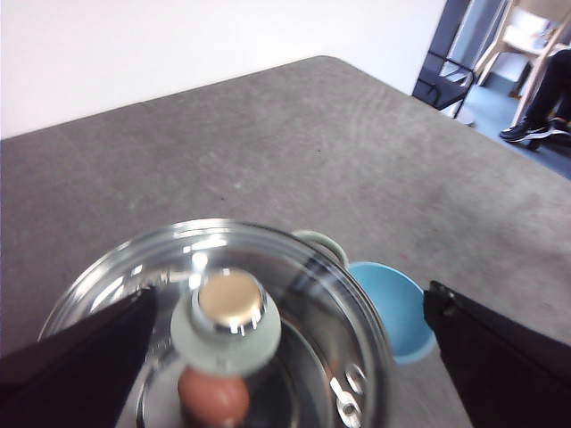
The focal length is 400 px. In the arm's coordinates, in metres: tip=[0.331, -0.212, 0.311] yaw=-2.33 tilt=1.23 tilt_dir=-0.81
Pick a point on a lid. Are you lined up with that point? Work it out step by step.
Lid: at (230, 276)
Going straight down, the gripper lands: below the picture
Error right in the picture ≈ -0.027 m
Error up in the picture ≈ 0.091 m
Picture right, in the arm's axes = (cos(yaw), sin(yaw)) = (cos(-2.33), sin(-2.33)) = (-0.688, -0.725)
Picture up, in the arm's axes = (-sin(yaw), cos(yaw)) = (0.725, -0.688)
Move = error right × picture right + error up × picture up = -0.027 × (-0.688, -0.725) + 0.091 × (0.725, -0.688) = (0.085, -0.043) m
New position = tip + move = (0.331, -0.212) + (0.085, -0.043) = (0.416, -0.255) m
Distance to move = √(0.085² + (-0.043)²) = 0.095 m
Lined up (within 0.02 m)? 0.095 ≥ 0.02, so no
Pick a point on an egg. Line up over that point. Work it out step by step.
Egg: at (217, 400)
Going straight down, the gripper lands: below the picture
Error right in the picture ≈ -0.029 m
Error up in the picture ≈ 0.062 m
Picture right, in the arm's axes = (cos(yaw), sin(yaw)) = (cos(-2.33), sin(-2.33)) = (-0.688, -0.725)
Picture up, in the arm's axes = (-sin(yaw), cos(yaw)) = (0.725, -0.688)
Move = error right × picture right + error up × picture up = -0.029 × (-0.688, -0.725) + 0.062 × (0.725, -0.688) = (0.065, -0.022) m
New position = tip + move = (0.331, -0.212) + (0.065, -0.022) = (0.396, -0.234) m
Distance to move = √(0.065² + (-0.022)²) = 0.069 m
Lined up to begin with (within 0.02 m)? 0.069 ≥ 0.02, so no
